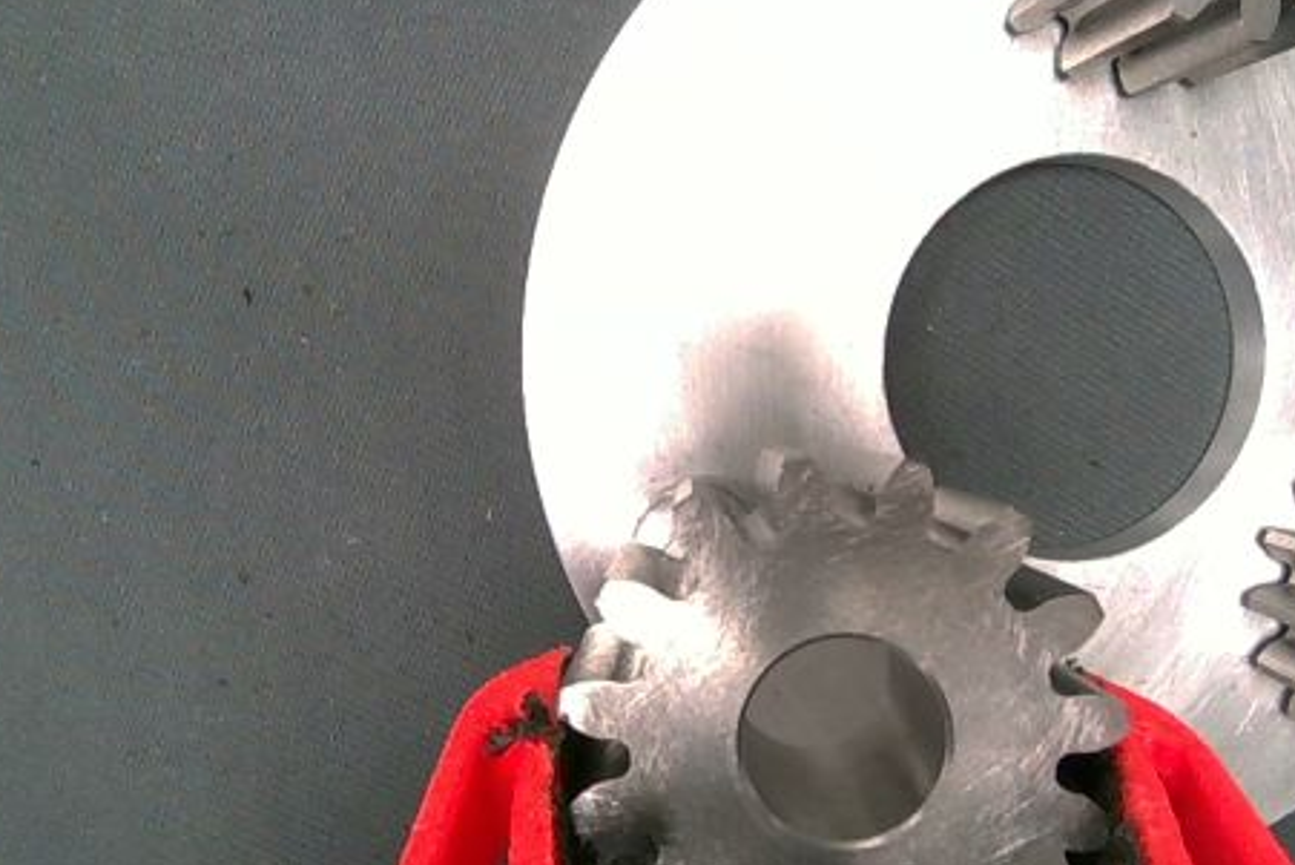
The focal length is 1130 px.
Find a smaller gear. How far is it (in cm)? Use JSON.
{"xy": [842, 739], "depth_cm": 8.4}
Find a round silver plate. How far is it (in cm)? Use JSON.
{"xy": [725, 225], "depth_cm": 13.7}
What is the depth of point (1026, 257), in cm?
14.7
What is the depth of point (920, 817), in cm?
7.9
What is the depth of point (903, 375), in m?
0.146
